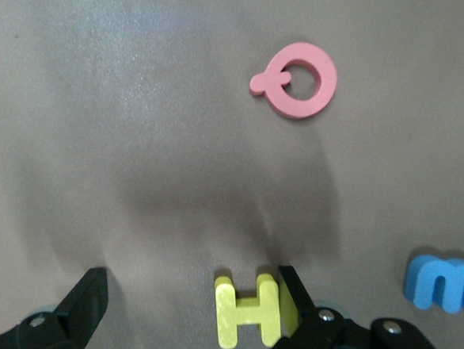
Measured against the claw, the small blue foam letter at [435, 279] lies right.
